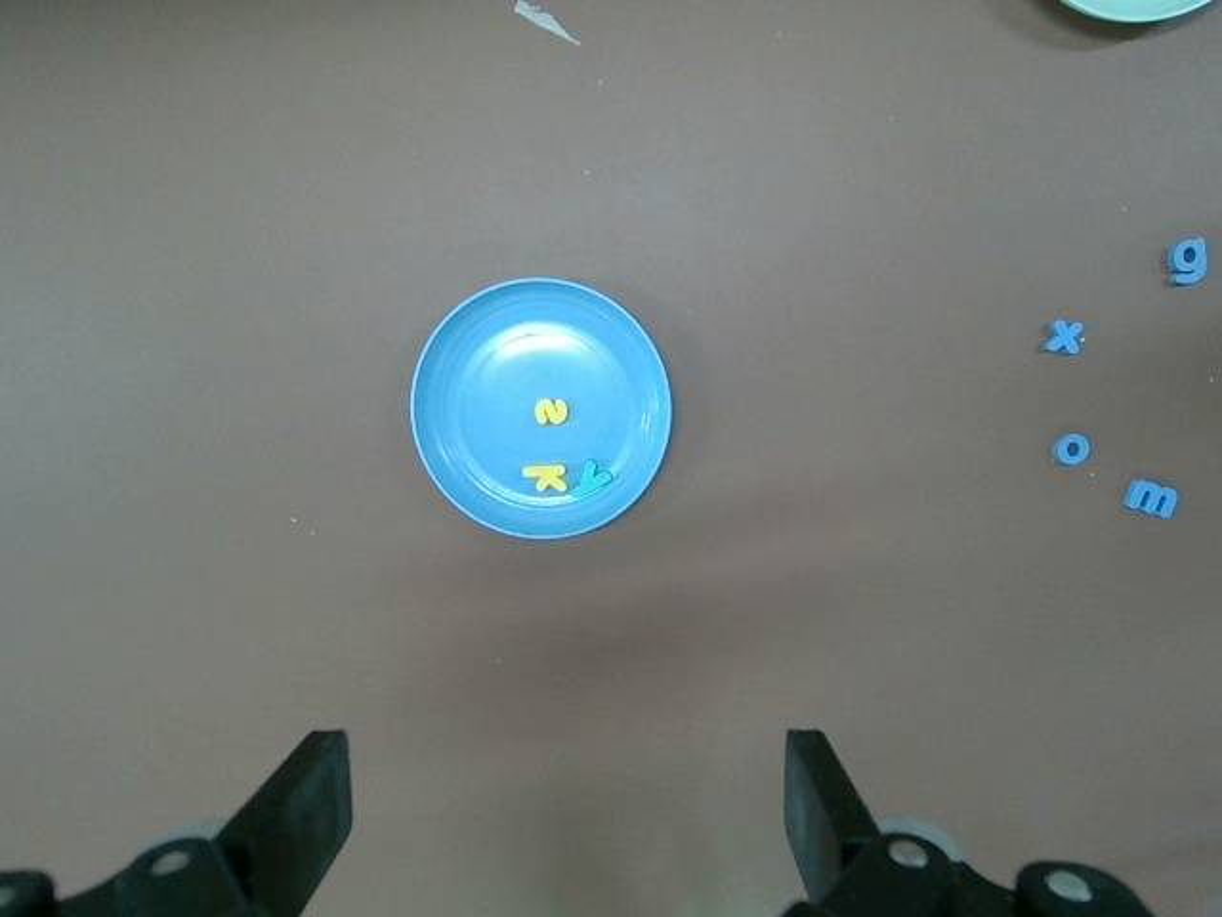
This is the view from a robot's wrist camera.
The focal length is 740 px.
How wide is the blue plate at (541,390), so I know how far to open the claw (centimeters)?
20 centimeters
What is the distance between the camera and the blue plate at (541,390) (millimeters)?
575 millimeters
